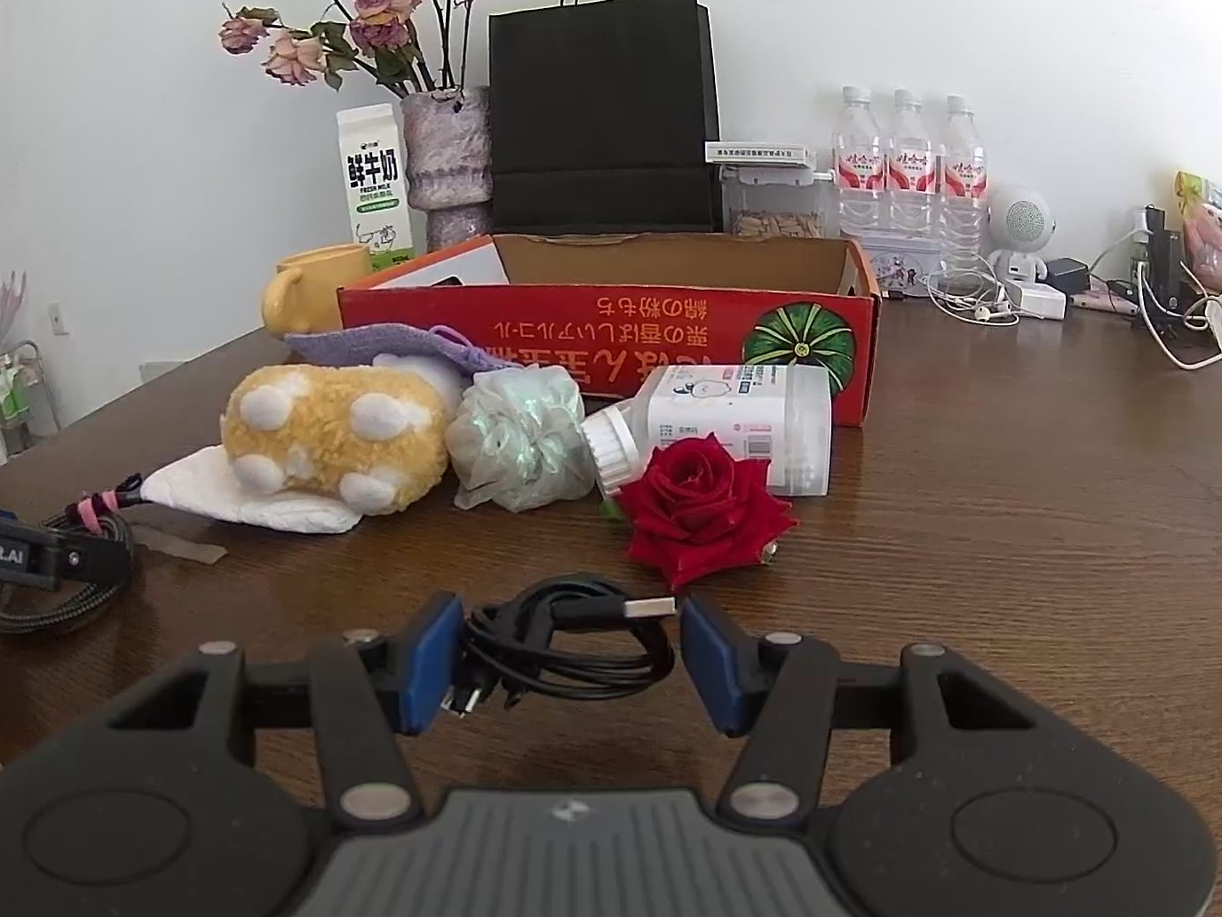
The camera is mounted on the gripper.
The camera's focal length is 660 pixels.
(1) In terms of distance to the camera, which is greater: the yellow plush toy or the red cardboard box?
Solution: red cardboard box
(2) In terms of distance to the camera, which is greater: the purple cloth at (357, 345) or the white cloth at (199, 485)?
Solution: purple cloth
(3) Can I get the width of the yellow plush toy? Report lengths in mm. Just the number.
Solution: 55
